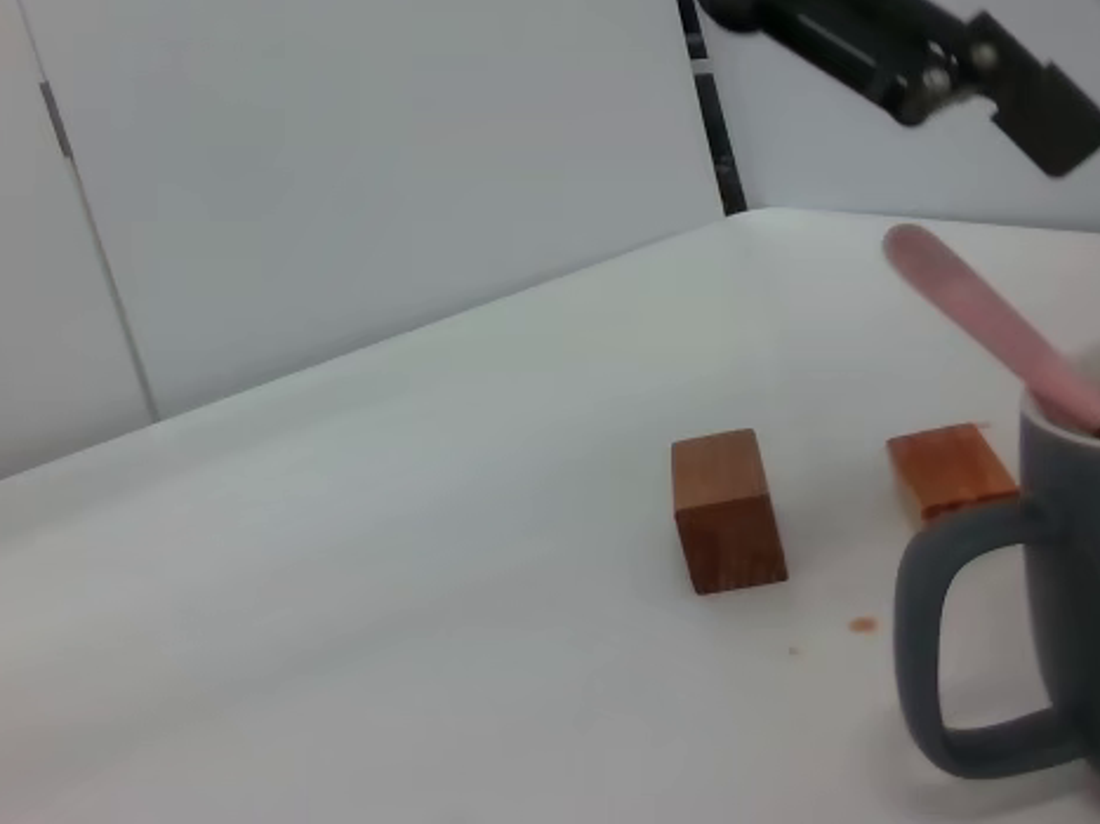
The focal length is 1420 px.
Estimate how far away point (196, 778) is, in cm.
42.9
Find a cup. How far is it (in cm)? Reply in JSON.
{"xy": [1084, 519], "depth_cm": 28.3}
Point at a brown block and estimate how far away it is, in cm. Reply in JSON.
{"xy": [724, 507], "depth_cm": 44.3}
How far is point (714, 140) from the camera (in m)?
0.977
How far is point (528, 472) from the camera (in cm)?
60.5
